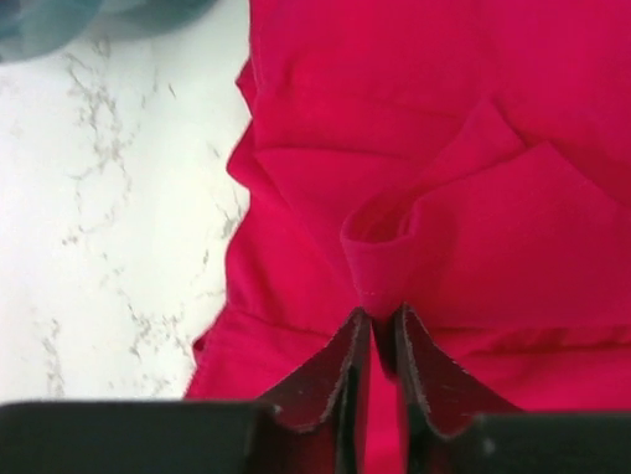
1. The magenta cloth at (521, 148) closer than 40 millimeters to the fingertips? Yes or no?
no
